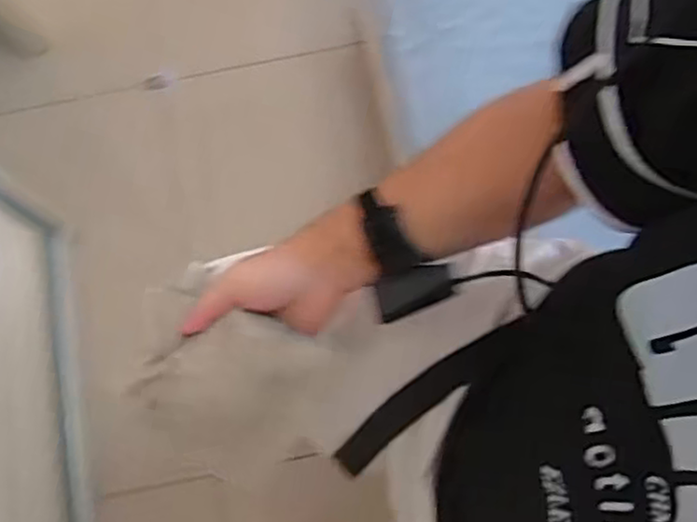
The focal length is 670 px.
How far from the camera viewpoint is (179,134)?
1.569 meters

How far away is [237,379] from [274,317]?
61mm

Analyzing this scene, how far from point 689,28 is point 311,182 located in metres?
1.368

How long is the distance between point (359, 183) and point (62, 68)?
0.730m

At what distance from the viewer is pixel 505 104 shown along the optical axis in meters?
0.521

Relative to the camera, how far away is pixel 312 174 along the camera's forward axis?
1663 millimetres

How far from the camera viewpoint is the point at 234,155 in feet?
5.307

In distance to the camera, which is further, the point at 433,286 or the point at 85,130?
the point at 85,130

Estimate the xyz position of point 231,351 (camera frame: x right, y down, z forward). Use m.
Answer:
(-0.094, 0.073, 0.532)

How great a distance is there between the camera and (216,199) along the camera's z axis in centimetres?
168.2

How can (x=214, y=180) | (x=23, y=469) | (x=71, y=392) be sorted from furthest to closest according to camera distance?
(x=214, y=180) → (x=71, y=392) → (x=23, y=469)

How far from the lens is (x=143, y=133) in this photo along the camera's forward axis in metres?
1.547

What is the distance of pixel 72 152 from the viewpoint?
1.516m

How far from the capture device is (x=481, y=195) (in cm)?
53.2

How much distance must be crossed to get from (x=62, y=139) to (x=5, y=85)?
159 millimetres

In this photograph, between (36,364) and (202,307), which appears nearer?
(202,307)

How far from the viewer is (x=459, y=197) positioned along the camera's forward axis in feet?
1.752

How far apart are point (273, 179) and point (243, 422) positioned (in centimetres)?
120.0

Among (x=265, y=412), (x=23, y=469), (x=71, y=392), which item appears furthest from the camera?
(x=71, y=392)

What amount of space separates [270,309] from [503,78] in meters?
0.486

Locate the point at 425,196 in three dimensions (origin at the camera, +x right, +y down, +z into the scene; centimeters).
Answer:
(6.1, -5.2, 53.7)

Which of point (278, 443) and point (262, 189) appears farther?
point (262, 189)

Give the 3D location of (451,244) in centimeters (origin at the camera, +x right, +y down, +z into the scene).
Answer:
(8.4, -1.3, 54.7)
